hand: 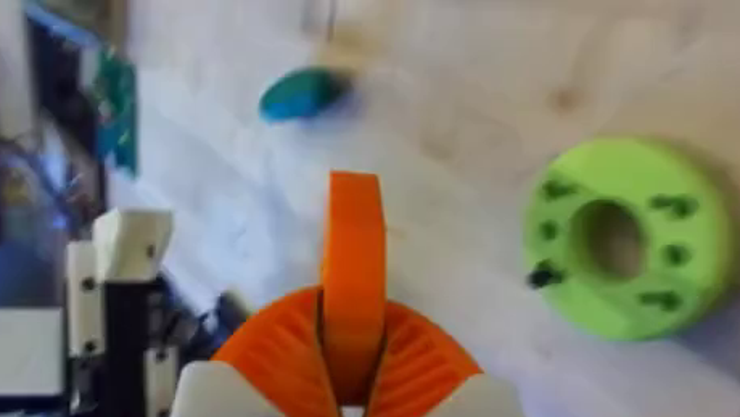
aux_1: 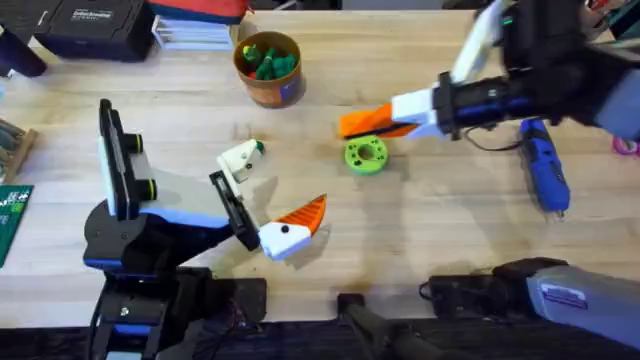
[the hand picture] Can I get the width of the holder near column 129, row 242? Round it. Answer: approx. 0.05 m
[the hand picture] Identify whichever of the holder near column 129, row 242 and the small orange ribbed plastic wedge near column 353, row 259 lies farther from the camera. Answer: the holder
